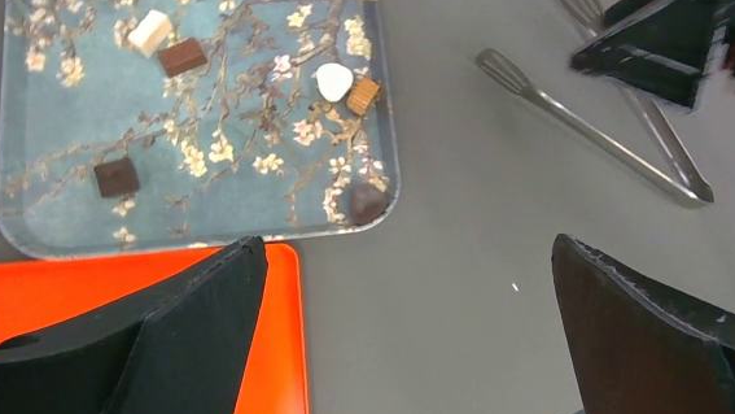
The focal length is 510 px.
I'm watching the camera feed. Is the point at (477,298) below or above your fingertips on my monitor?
The point at (477,298) appears below the fingertips in the camera image.
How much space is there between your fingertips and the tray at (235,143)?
It's 319 mm.
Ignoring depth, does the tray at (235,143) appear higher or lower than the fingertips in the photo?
In the photo, the tray at (235,143) appears higher than the fingertips.
